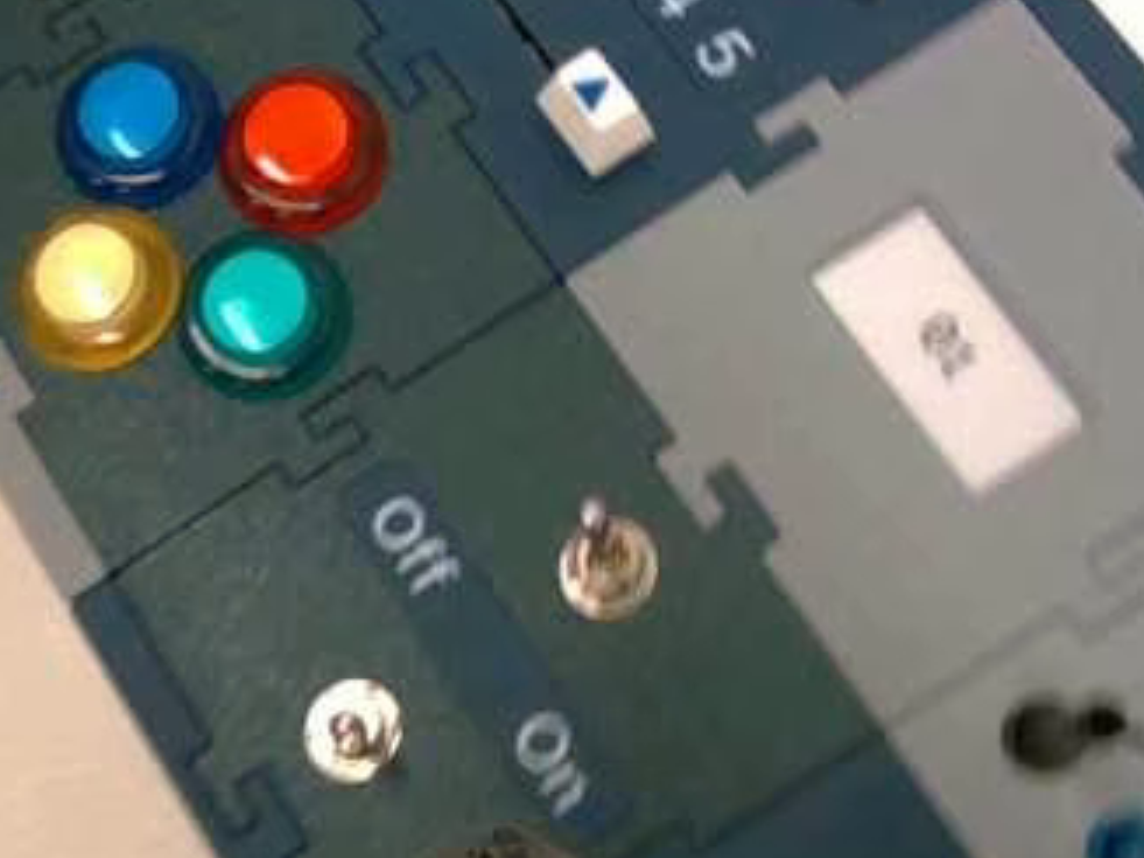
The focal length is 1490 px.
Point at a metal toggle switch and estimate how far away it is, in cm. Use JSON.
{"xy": [610, 565], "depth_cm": 26.8}
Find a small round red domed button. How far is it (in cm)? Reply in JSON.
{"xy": [292, 134], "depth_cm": 28.2}
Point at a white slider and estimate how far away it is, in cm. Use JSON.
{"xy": [596, 117], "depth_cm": 26.8}
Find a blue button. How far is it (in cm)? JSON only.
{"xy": [131, 124], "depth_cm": 28.7}
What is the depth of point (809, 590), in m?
0.264
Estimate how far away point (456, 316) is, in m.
0.280
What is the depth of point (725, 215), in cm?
27.7
